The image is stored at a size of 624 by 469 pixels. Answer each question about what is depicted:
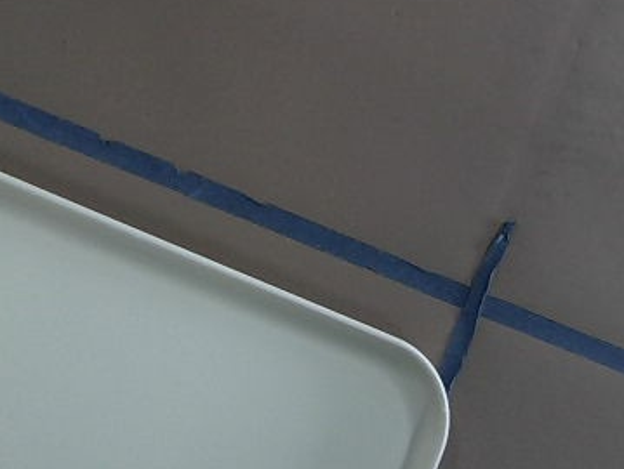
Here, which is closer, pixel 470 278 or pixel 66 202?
pixel 66 202

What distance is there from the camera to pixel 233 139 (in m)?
0.34

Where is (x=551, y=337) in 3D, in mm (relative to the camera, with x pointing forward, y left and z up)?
(348, -105, -45)

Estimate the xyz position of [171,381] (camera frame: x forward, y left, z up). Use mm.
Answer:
(326, 54, -57)

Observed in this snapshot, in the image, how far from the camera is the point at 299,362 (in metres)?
0.33

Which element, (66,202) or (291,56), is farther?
(291,56)

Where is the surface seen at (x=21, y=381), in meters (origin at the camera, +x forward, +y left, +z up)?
(0.320, 0.107, -0.054)

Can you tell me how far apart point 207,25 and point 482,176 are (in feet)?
0.44

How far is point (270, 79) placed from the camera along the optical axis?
34.1cm

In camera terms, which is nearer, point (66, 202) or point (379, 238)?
point (66, 202)

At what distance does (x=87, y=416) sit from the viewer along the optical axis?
32.2cm

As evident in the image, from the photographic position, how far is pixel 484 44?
0.35m

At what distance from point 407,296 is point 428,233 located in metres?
0.03

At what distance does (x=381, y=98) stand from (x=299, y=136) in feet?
0.13

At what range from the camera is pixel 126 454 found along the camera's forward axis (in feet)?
1.06

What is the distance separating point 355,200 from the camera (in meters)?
0.34

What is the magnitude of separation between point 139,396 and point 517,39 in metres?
0.22

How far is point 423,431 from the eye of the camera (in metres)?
0.33

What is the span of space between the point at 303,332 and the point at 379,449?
57 millimetres

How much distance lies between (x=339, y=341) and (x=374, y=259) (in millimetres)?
37

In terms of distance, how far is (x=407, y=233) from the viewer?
34.3 cm
